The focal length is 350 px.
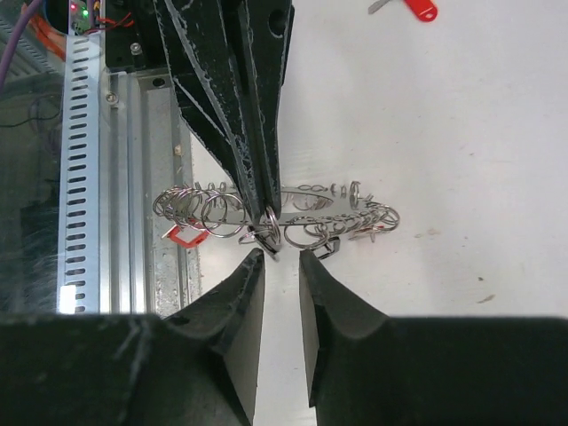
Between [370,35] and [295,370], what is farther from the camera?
[370,35]

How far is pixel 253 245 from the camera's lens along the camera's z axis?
0.982ft

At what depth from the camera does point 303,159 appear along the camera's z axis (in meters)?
0.317

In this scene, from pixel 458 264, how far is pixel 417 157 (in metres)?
0.099

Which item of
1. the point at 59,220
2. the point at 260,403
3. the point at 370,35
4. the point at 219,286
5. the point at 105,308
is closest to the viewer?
the point at 219,286

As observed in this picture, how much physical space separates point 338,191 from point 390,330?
275mm

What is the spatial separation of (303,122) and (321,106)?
0.025 m

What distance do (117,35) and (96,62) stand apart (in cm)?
3.5

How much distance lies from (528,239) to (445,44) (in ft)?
0.658

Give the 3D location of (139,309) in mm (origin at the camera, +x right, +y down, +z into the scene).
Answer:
(-124, 80, 293)

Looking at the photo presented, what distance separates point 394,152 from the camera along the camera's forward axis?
1.029 feet

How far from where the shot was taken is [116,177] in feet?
1.061

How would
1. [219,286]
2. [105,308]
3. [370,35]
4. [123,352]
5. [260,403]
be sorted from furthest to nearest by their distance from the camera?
[370,35] → [105,308] → [260,403] → [219,286] → [123,352]

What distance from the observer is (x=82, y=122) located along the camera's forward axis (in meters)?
0.339

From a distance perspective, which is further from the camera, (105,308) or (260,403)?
(105,308)

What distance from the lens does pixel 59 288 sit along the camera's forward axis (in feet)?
0.986

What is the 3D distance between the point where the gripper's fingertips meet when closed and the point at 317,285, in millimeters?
49

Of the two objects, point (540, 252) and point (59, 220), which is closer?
point (540, 252)

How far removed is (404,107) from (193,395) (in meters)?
0.328

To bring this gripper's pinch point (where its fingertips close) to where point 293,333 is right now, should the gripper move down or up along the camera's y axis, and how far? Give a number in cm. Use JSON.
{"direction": "down", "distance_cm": 7.8}

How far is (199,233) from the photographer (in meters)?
0.301

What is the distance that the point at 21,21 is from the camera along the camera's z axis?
350 mm

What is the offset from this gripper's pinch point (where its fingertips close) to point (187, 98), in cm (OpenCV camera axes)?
(-4.8, -7.8, 2.6)

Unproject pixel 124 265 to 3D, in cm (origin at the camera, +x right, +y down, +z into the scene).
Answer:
(-14.1, 4.4, 30.3)

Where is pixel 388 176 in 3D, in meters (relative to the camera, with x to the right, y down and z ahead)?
(0.092, -0.035, 0.308)

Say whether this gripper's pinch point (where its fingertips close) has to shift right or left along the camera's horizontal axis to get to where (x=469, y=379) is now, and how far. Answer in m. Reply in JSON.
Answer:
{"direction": "right", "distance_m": 0.018}

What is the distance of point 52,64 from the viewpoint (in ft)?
2.918
